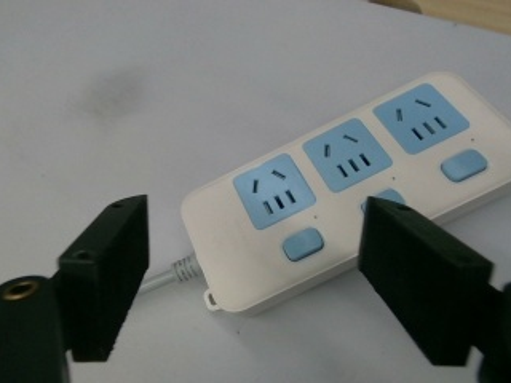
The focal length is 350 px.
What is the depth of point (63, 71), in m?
0.31
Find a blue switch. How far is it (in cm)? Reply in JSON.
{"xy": [304, 243], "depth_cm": 16.4}
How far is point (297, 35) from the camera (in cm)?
25.8
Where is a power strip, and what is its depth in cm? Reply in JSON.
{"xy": [425, 150], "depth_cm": 16.8}
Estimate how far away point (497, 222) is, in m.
0.17
